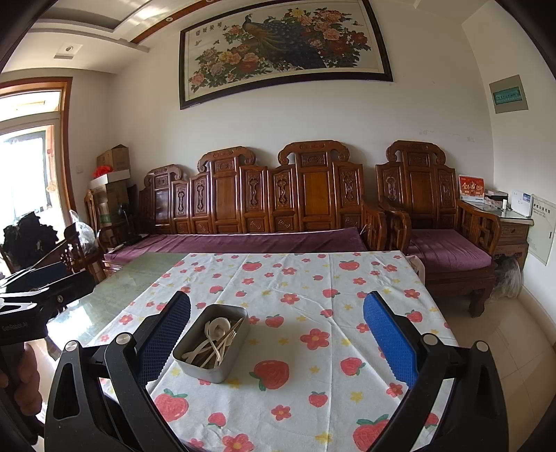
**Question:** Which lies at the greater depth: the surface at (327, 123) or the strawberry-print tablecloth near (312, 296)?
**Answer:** surface at (327, 123)

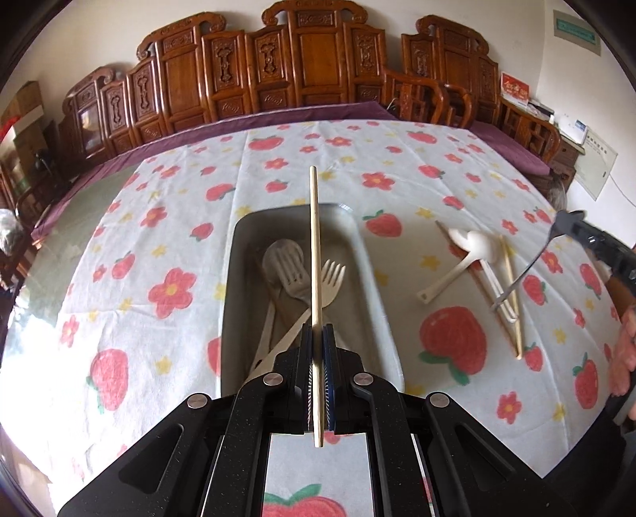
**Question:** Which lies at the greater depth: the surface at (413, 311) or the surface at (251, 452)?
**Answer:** surface at (413, 311)

